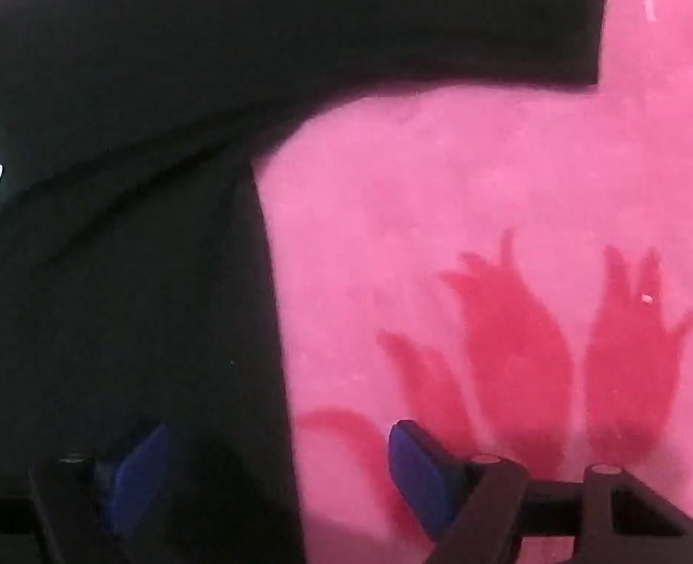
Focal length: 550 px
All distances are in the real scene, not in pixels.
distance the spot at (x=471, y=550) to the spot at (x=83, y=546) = 5.1 centimetres
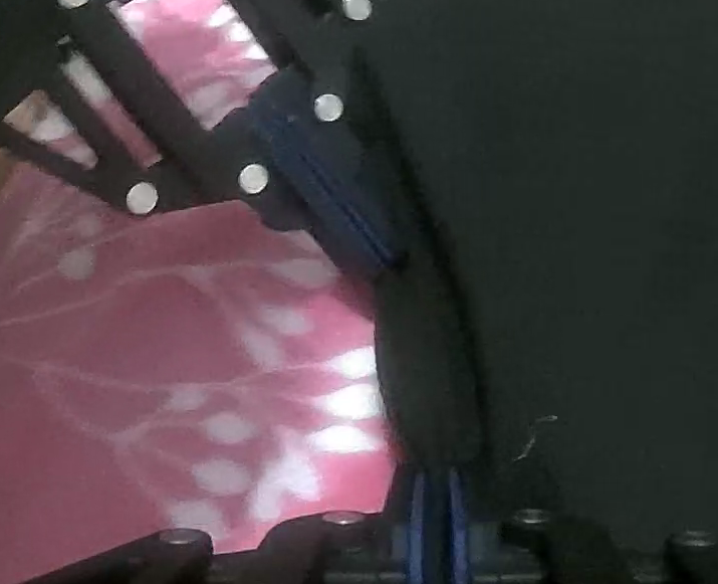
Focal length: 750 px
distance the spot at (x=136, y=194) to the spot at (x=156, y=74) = 3.0 centimetres
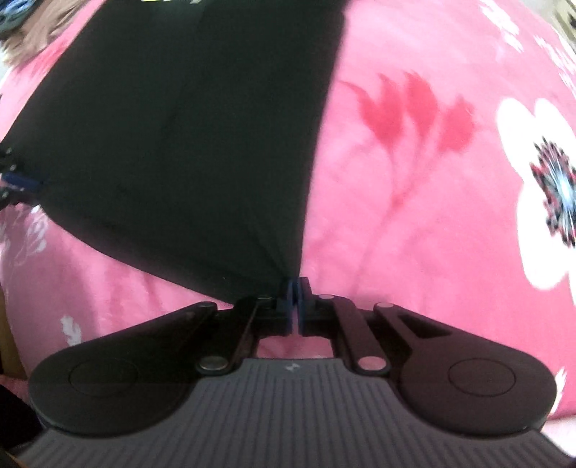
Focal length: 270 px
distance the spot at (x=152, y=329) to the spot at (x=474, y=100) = 31.7 centimetres
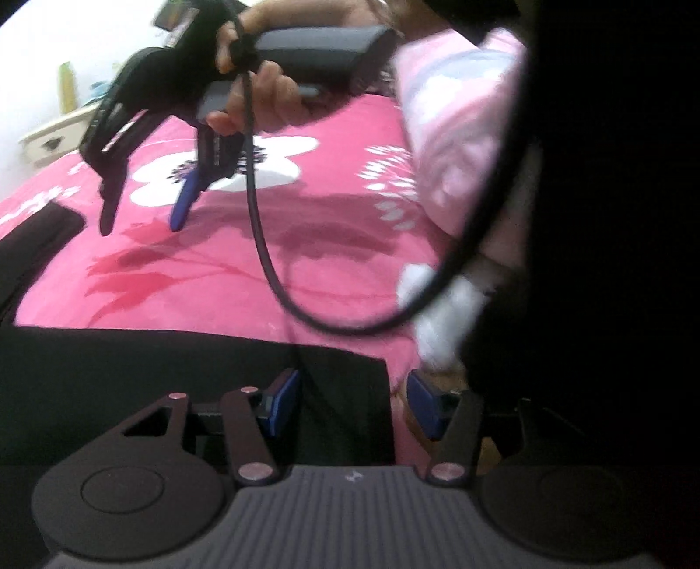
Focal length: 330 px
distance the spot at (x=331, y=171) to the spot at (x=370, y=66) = 21.3 centimetres
